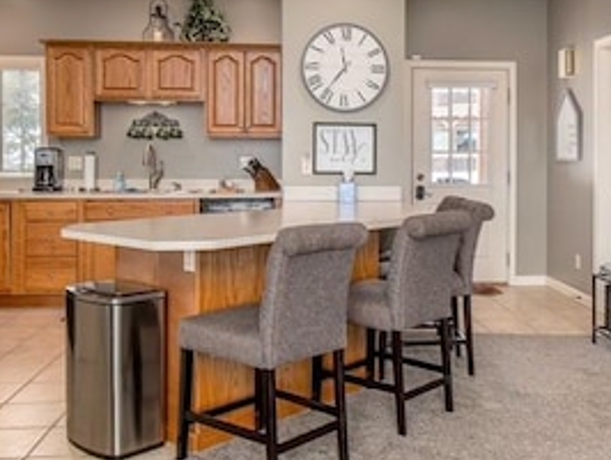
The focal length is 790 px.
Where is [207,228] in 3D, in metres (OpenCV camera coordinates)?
(-0.40, 0.00, 3.35)

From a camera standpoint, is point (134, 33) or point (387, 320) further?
point (134, 33)

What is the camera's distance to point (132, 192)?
267 inches

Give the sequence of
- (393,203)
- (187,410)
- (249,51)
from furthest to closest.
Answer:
(249,51), (393,203), (187,410)

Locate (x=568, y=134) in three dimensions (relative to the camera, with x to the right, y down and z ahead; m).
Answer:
(2.23, -0.81, 6.56)

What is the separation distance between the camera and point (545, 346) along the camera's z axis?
16.1 ft

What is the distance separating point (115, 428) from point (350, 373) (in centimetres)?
126

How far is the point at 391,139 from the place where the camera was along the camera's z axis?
5.40 meters

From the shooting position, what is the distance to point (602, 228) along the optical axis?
6001mm

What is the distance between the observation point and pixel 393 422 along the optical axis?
3524mm

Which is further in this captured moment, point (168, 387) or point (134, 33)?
point (134, 33)

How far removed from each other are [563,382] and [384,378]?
95 centimetres

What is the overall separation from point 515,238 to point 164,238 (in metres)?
4.99

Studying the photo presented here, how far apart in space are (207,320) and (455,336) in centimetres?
195

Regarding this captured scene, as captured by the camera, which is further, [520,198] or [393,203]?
[520,198]

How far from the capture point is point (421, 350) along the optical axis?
15.7ft

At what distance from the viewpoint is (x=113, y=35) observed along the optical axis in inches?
282

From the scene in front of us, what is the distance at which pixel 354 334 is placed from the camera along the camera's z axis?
13.2ft

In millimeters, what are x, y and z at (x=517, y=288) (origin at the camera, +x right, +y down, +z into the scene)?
(1957, 538, 7133)

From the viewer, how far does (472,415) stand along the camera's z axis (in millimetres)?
3600

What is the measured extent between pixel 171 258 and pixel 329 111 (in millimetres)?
2378

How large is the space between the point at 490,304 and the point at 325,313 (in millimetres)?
3789

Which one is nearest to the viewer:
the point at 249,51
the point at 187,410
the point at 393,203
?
the point at 187,410
